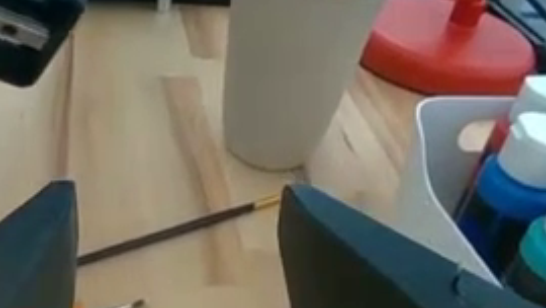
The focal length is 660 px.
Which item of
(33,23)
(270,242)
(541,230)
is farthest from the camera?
(270,242)

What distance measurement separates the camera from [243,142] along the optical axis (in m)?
0.41

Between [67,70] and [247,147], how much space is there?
0.501 ft

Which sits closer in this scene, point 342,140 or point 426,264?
point 426,264

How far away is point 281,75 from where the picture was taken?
1.203ft

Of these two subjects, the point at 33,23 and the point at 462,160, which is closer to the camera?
the point at 33,23

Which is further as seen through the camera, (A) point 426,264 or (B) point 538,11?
(B) point 538,11

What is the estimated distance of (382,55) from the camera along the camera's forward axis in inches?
21.16

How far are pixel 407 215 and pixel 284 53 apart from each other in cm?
10.3

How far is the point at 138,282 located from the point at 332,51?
15.6 cm

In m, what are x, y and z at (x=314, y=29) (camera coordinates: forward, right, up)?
(0.345, 0.020, 0.064)

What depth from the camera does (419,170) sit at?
1.095 ft

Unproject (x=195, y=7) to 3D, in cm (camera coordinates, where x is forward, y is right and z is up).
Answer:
(58.7, -7.0, 13.2)

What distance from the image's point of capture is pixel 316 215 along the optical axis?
9.4 centimetres

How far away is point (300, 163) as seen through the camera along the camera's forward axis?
1.373 feet

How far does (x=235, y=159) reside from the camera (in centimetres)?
41.3

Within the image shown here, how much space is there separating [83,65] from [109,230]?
174 mm

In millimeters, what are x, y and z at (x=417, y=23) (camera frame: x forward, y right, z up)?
(573, 116, 108)

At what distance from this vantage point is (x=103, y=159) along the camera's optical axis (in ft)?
1.26

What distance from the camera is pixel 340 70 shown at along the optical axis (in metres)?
0.37

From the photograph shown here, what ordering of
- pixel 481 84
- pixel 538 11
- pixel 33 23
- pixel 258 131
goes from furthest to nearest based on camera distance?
pixel 538 11 → pixel 481 84 → pixel 258 131 → pixel 33 23

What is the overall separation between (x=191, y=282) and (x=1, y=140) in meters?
0.15

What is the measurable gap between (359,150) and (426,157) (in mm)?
91
